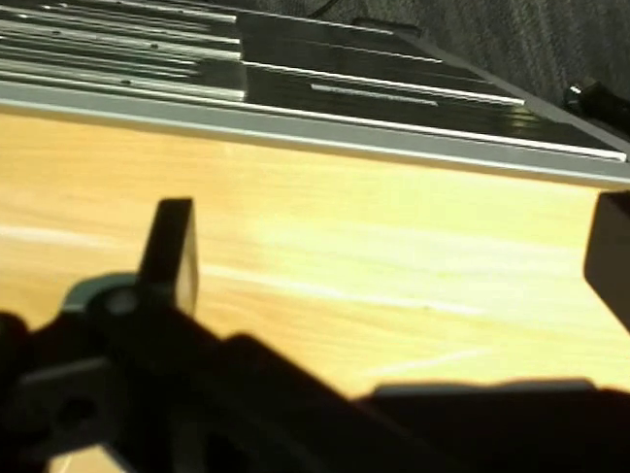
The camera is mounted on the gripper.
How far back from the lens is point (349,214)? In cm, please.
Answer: It's roughly 34 centimeters from the lens.
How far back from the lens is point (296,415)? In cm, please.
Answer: It's roughly 8 centimeters from the lens.
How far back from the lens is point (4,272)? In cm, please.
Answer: It's roughly 34 centimeters from the lens.
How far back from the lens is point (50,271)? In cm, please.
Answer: It's roughly 34 centimeters from the lens.
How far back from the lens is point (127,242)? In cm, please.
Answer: It's roughly 34 centimeters from the lens.
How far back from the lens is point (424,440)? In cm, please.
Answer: It's roughly 8 centimeters from the lens.
